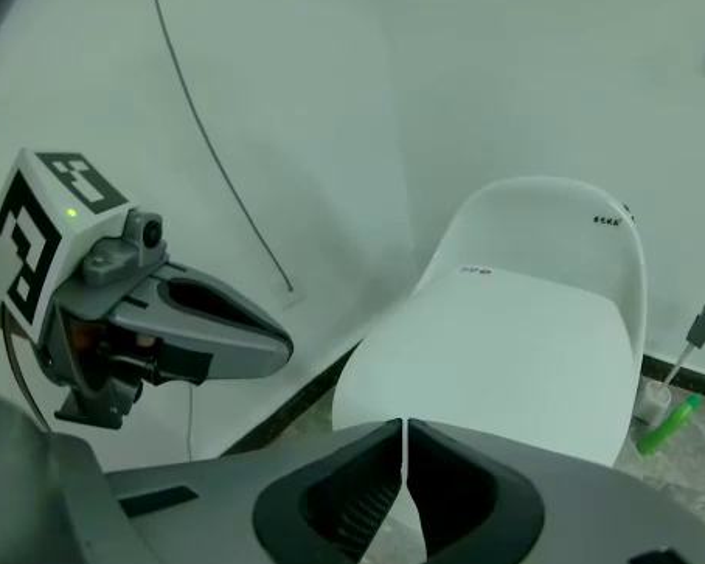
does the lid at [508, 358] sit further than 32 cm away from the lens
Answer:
no
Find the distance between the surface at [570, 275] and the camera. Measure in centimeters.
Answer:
30
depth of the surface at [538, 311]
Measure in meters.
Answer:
0.27
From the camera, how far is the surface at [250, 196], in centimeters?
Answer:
57
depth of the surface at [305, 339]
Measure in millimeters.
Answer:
728
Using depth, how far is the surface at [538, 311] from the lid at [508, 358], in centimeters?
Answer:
11
